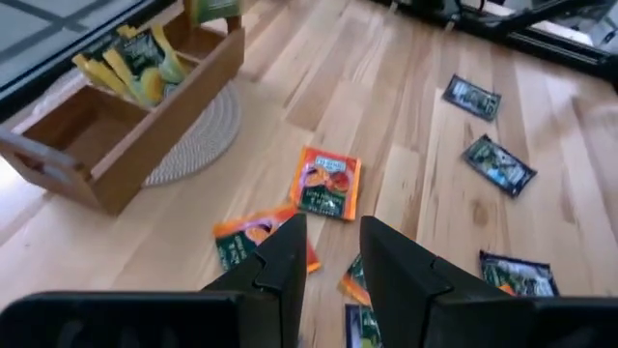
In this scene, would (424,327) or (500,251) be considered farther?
(500,251)

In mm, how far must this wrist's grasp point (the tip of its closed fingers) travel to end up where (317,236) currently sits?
176

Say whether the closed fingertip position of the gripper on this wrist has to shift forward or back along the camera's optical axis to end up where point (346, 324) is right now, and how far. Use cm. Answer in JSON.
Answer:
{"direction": "forward", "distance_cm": 13.1}

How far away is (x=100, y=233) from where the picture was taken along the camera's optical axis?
0.250m

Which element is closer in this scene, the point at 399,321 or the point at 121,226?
the point at 399,321

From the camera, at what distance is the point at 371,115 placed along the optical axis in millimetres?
392

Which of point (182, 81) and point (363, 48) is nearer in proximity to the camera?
point (182, 81)

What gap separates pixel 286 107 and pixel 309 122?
3.4 centimetres

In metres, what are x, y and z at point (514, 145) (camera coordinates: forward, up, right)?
(0.407, 0.042, 0.266)

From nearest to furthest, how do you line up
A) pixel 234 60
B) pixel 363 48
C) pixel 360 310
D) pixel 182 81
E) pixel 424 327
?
1. pixel 424 327
2. pixel 360 310
3. pixel 182 81
4. pixel 234 60
5. pixel 363 48

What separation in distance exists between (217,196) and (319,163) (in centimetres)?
10.7

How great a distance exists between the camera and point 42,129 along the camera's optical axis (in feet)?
0.790

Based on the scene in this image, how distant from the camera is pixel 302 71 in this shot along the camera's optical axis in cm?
42.1

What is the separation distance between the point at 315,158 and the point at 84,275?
0.222 m

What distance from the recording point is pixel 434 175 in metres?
0.351

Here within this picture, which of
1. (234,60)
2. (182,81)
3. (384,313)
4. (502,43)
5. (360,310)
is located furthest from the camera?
(502,43)

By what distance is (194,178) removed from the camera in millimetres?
295

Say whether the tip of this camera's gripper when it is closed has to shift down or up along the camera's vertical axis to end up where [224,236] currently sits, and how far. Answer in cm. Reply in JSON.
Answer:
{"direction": "down", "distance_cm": 3.1}

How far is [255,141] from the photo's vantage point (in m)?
0.334

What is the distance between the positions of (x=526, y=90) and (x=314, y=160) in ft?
1.298

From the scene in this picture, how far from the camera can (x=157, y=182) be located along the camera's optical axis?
0.281 metres

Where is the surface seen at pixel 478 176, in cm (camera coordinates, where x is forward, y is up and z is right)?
(36.2, 0.1, 19.4)

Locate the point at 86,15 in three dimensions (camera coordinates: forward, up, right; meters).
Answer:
(1.725, 0.899, -1.255)

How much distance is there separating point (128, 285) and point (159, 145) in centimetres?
11.8

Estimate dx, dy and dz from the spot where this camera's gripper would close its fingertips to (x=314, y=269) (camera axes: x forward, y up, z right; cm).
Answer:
(15.2, -5.8, -0.8)

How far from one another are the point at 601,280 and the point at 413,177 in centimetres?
20.6

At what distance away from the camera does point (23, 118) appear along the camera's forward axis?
0.972 feet
